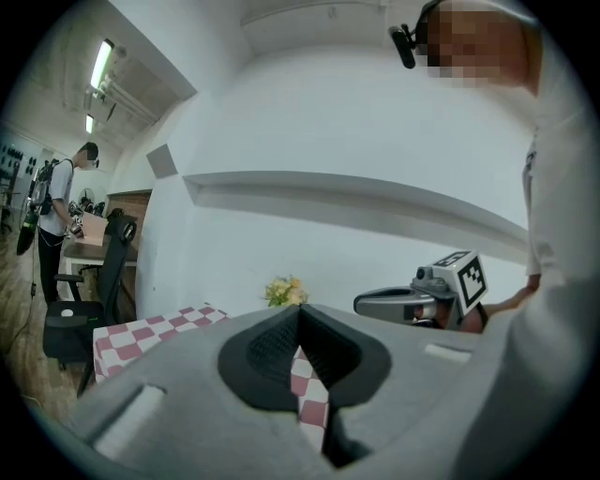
Along the viewing direction, how far away is the spot at (205,273)? Give it in centimeters. Format: JSON
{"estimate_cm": 75.2}
Checking: how far is the spot at (346,131) from my camera right now? Give it in centimeters. Format: JSON
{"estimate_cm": 49.4}
the depth at the spot at (333,258)? Give it in centimeters. Format: JSON
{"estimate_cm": 60.1}
how about the spot at (236,301), is it farther than 100 cm from the camera
Format: JSON
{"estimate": false}
Tell me how far it is between the spot at (205,273) and the spot at (333,258). Give it in centimeters. Format: JSON
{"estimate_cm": 74.4}
Quick one: depth of the spot at (376,291)? Give it in centimeters. Format: JSON
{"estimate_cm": 21.2}
